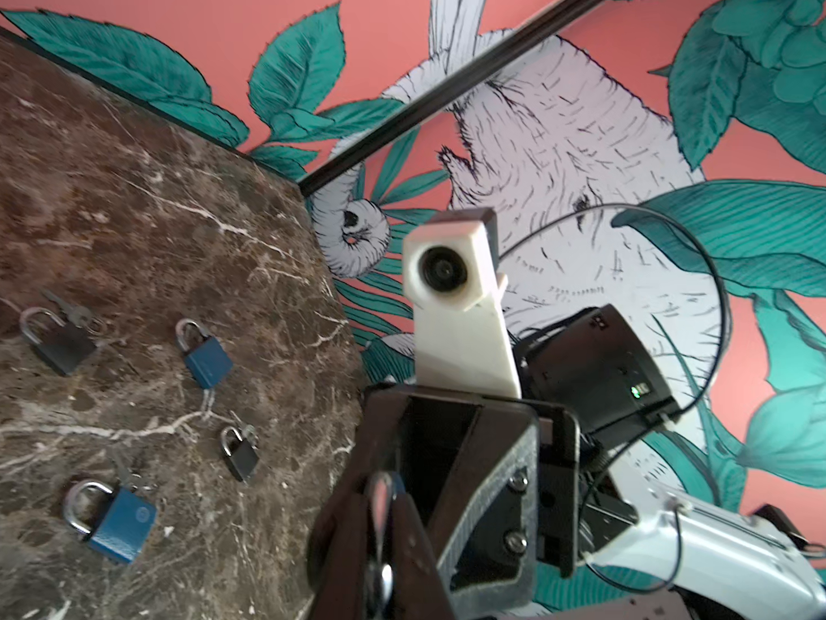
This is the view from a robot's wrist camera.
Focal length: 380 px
[request] Please determine how far apart the blue padlock at (117, 538) and the dark padlock at (65, 347) are. Measure in inches.
[reply] 5.4
[request] Give me the longest visible dimension of the blue padlock at (117, 538). Measure in inches.
[reply] 2.4
